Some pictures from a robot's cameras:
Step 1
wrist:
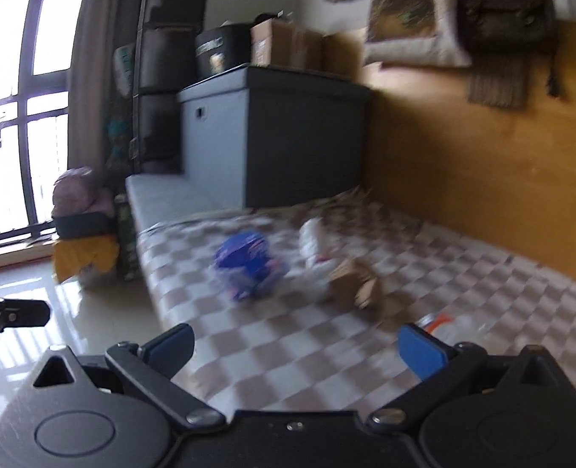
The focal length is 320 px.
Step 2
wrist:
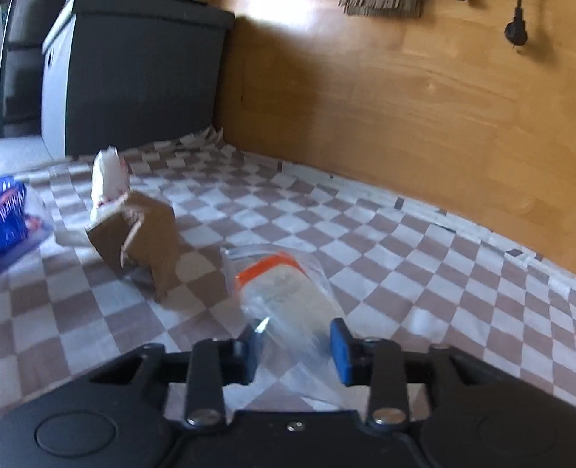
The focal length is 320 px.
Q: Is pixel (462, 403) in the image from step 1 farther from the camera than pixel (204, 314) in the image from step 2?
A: No.
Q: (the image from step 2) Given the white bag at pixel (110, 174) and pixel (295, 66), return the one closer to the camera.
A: white bag at pixel (110, 174)
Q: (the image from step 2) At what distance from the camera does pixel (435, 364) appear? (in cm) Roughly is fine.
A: 7
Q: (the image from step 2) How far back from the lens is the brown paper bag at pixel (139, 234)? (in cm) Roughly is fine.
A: 21
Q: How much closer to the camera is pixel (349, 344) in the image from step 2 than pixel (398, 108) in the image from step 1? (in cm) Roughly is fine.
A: 64
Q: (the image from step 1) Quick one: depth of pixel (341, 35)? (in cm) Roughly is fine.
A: 85
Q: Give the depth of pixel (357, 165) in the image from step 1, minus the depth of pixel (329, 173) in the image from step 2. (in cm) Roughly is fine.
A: 31
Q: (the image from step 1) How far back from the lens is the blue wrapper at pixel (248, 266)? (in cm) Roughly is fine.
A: 45
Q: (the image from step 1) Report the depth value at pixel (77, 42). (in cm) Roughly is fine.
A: 127
